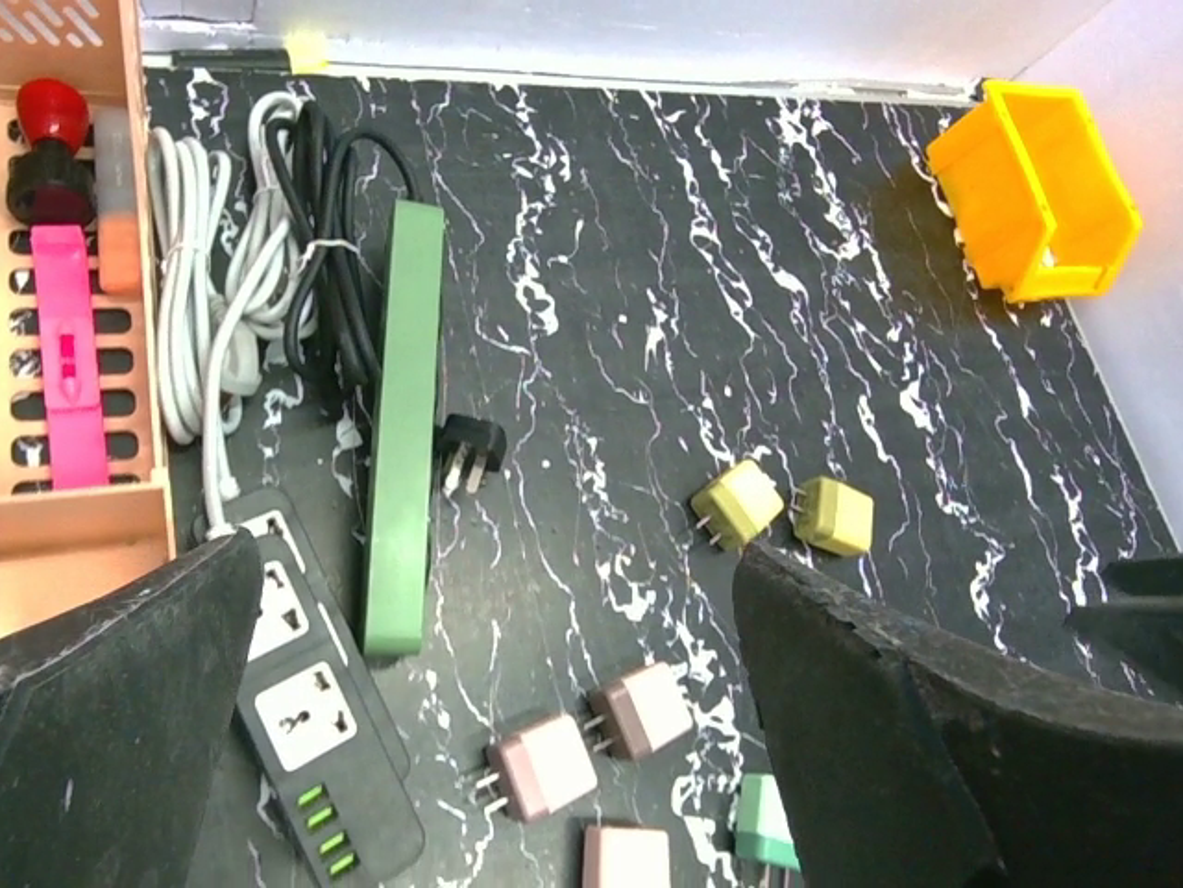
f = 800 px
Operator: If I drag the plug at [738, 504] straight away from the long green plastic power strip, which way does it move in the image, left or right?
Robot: Right.
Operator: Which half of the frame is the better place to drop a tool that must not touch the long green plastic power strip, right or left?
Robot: Right.
